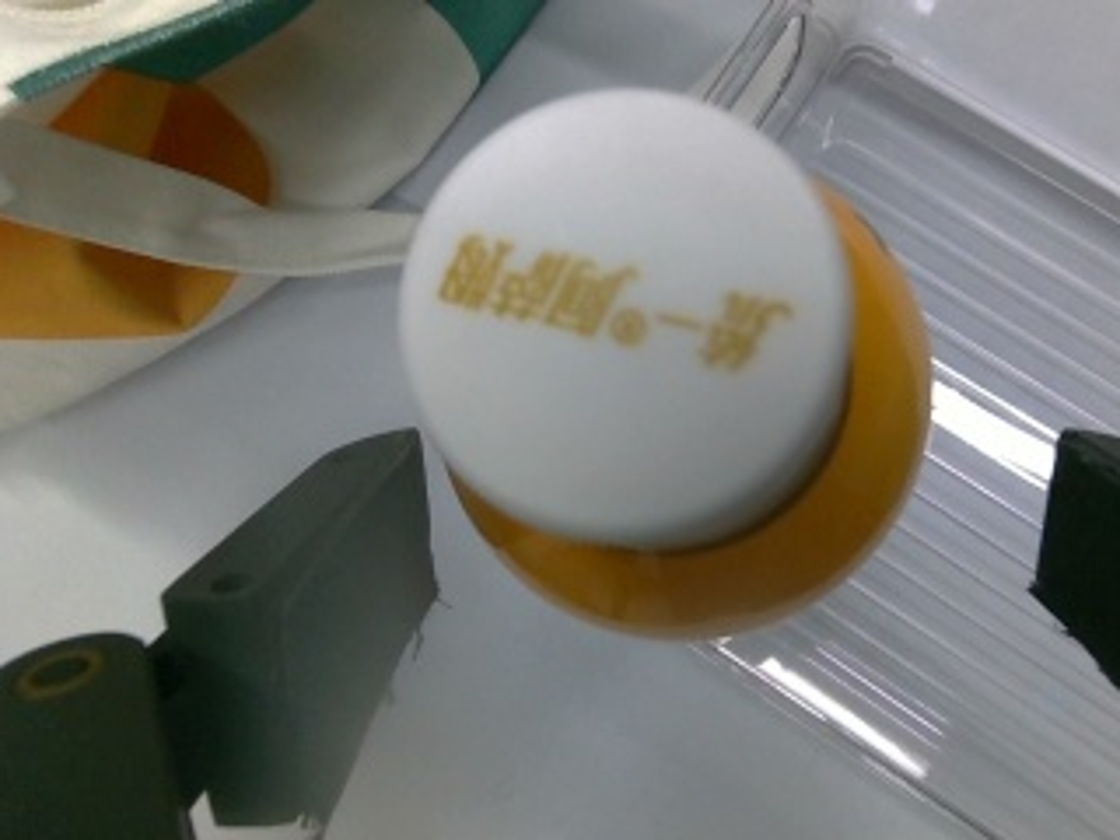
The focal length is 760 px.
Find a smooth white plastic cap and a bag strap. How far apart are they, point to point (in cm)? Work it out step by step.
Smooth white plastic cap: pixel (628, 306), depth ≈ 6.8 cm
Bag strap: pixel (99, 197), depth ≈ 18.9 cm
Gap across the image ≈ 14.6 cm
Depth gap = 18.9 − 6.8 = 12.1 cm
Total distance = √(gap across the image² + depth gap²) = √(14.6² + 12.1²) = 19.0 cm
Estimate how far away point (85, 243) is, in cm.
19.2
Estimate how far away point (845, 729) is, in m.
0.211
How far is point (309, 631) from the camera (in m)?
0.068
